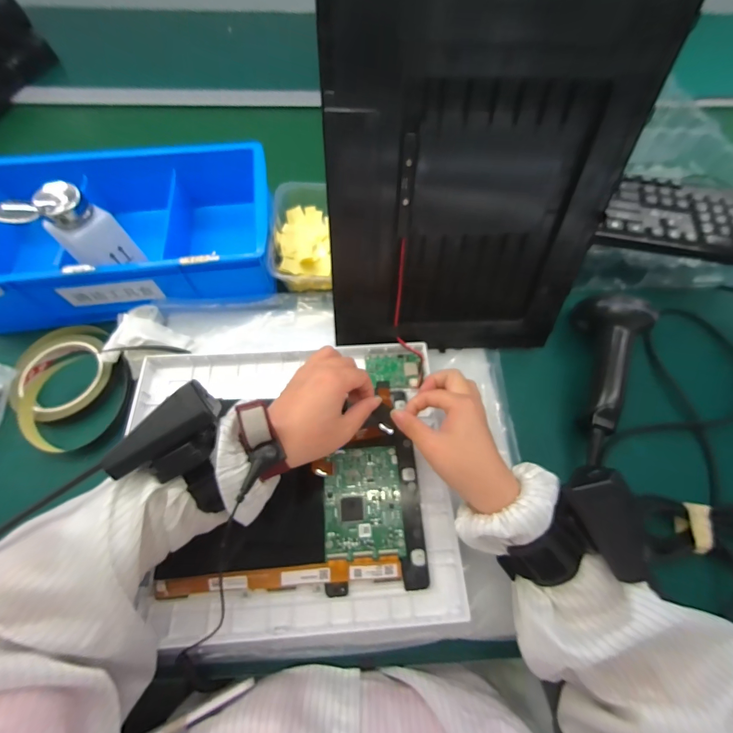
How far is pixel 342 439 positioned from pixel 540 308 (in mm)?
252

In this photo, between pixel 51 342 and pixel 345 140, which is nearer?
pixel 345 140

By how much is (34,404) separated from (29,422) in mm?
21

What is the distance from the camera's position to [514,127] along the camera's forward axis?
0.251 metres

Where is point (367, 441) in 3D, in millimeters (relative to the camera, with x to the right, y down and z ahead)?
(1, 74, 329)

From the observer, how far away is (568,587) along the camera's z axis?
0.764 ft

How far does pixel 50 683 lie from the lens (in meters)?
0.182

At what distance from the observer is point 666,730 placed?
192mm

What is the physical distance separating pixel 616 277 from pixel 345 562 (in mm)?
470

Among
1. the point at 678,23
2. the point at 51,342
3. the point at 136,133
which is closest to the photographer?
the point at 678,23

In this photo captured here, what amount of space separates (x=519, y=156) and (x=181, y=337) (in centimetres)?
37.4

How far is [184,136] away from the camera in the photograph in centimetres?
82.4

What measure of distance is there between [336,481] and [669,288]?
1.602 ft

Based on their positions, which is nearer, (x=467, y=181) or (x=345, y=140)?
(x=345, y=140)

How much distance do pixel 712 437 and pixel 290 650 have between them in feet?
1.489

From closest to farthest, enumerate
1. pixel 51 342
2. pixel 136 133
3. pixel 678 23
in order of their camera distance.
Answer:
pixel 678 23, pixel 51 342, pixel 136 133

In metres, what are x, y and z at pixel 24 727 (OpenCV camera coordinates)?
(-0.171, 0.181, 0.167)

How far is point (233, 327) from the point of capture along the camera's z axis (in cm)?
38.9

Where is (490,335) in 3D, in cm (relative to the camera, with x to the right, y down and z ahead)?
(13.9, -3.5, 37.4)

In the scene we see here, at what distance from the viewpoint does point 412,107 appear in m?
0.232

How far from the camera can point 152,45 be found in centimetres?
82.3

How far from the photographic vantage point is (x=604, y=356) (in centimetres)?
35.8

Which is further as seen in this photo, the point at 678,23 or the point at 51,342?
the point at 51,342
